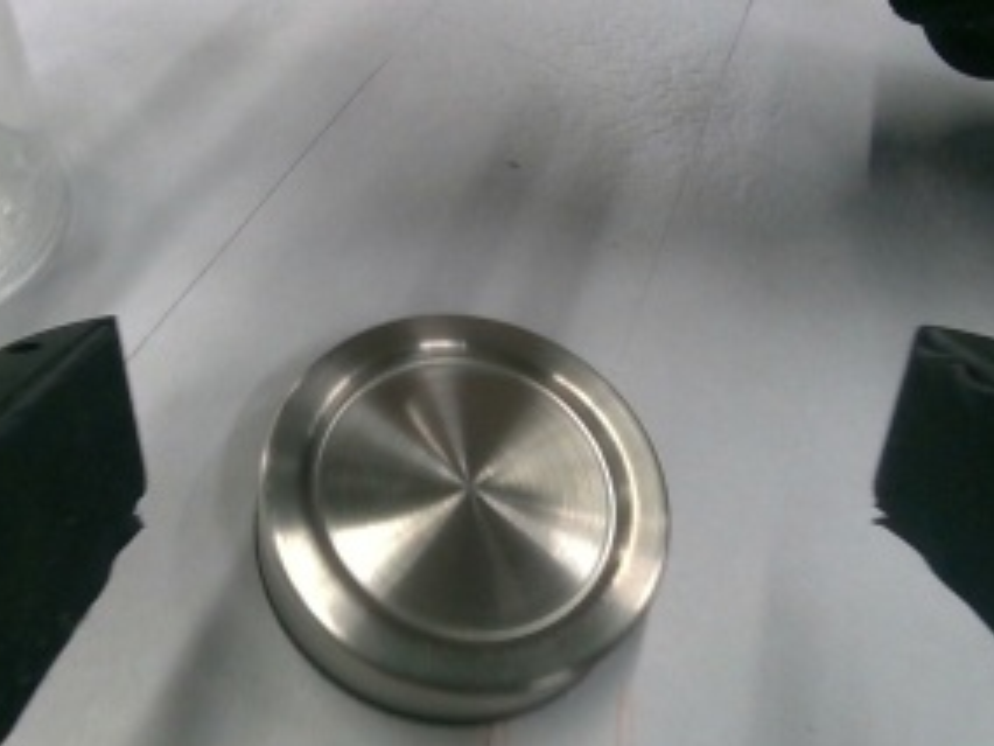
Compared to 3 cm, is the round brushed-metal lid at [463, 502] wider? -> yes
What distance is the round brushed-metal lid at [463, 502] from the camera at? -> 13.2 cm
